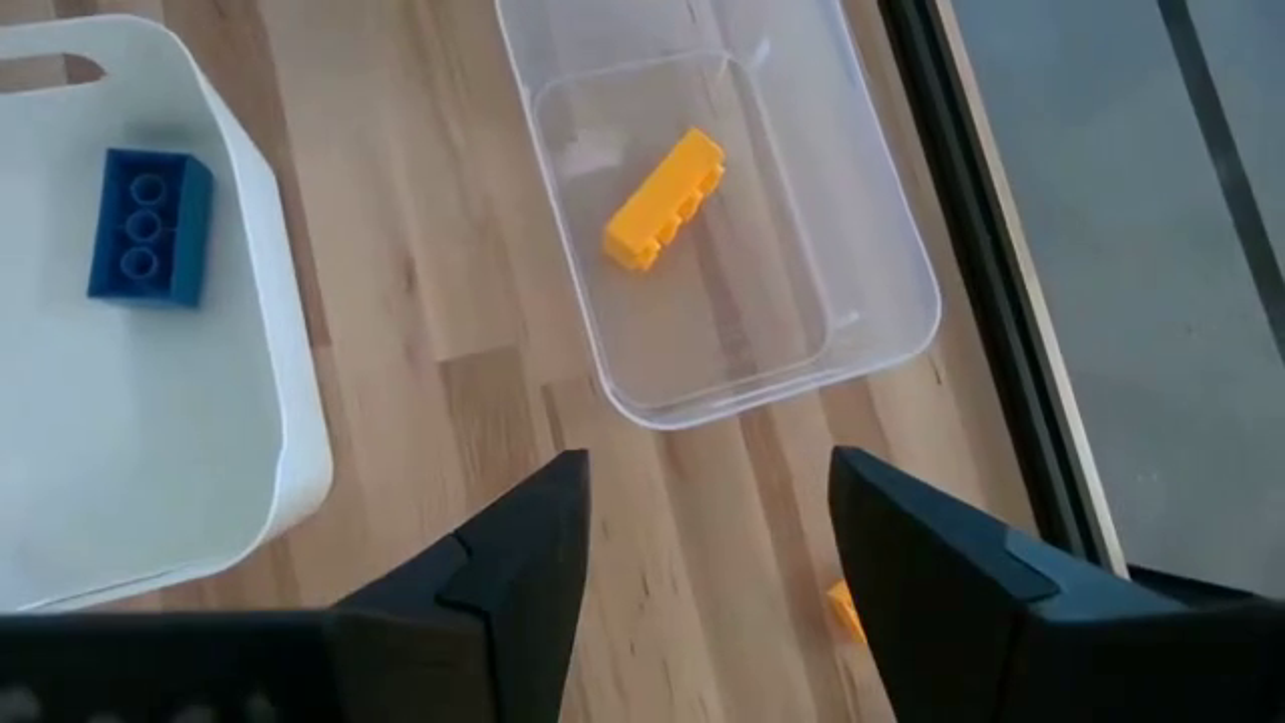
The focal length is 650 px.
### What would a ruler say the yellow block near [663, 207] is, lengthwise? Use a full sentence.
Measured along its longest side, the yellow block near [663, 207] is about 7.2 cm.

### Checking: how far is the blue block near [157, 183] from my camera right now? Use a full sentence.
The camera is separated from the blue block near [157, 183] by 27.3 cm.

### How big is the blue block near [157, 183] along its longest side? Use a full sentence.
The overall length of the blue block near [157, 183] works out to 6.4 cm.

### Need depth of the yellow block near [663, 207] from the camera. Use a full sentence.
The distance from the camera to the yellow block near [663, 207] is 29.9 cm.

